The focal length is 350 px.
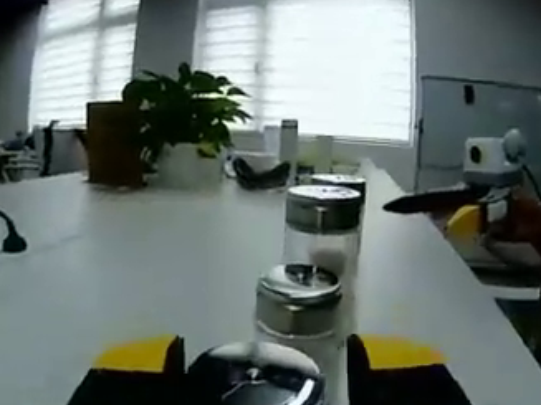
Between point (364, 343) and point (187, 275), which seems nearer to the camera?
point (364, 343)

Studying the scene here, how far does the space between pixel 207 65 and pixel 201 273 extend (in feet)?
8.74

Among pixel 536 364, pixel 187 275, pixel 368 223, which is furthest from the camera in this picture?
pixel 368 223

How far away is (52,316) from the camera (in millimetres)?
256

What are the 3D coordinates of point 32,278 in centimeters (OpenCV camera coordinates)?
(-26.7, 8.9, 31.9)

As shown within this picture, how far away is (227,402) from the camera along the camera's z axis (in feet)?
0.34

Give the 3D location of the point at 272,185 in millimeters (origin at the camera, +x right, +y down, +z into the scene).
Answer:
(5, -48, 1015)

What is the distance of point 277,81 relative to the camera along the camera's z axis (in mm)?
2561

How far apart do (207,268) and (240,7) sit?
2726 mm

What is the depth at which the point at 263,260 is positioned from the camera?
0.46m

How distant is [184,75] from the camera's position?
3.248ft

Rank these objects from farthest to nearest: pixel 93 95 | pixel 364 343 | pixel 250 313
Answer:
pixel 93 95, pixel 250 313, pixel 364 343

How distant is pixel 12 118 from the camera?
11.551 ft

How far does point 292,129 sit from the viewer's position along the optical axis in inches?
48.77

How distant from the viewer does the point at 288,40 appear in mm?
2477

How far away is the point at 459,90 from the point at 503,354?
2123mm

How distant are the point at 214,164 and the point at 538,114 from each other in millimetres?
2125

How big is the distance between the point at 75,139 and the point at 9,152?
1242mm

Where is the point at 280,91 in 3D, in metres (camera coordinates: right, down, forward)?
(0.076, -0.845, 2.568)

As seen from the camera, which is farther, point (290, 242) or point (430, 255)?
point (430, 255)

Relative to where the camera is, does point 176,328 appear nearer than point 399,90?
Yes

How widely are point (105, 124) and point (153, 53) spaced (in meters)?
2.23

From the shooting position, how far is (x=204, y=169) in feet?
3.25
